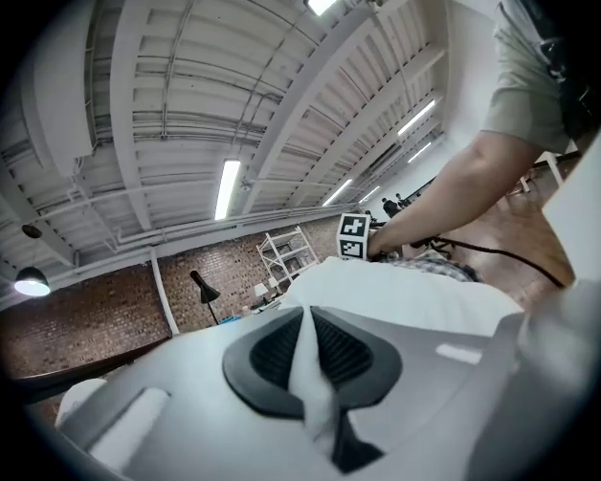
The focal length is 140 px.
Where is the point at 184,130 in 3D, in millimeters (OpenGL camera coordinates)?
(-1385, 1290, -1168)

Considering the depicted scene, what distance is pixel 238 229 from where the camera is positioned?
127.21 inches

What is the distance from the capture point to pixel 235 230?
3180 millimetres

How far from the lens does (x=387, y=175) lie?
4.73 meters

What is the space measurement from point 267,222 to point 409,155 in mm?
5483

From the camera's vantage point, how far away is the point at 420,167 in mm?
3884

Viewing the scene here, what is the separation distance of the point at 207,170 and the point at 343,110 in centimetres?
253.9

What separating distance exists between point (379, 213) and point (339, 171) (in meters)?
2.48

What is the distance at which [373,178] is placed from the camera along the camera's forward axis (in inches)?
184.63

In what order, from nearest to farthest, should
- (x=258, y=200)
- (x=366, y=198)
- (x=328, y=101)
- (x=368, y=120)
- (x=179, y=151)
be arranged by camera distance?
(x=179, y=151)
(x=328, y=101)
(x=368, y=120)
(x=258, y=200)
(x=366, y=198)

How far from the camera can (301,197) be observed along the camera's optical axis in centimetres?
368.8

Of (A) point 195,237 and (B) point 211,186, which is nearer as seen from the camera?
(B) point 211,186

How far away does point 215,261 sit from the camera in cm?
265.6

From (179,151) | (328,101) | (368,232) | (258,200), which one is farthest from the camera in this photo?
(258,200)

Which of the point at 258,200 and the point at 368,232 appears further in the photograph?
the point at 258,200

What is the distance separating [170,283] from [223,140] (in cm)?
250.0

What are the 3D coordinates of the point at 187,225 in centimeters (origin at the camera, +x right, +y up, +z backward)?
(-202.1, 25.9, -219.0)

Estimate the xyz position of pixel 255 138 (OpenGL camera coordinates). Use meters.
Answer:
(-0.674, 1.537, -1.842)

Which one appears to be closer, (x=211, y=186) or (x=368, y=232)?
(x=368, y=232)

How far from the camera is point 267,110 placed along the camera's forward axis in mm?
1515

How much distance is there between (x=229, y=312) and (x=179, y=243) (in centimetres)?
163.9

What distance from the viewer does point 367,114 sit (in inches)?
80.79

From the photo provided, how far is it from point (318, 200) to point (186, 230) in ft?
13.04
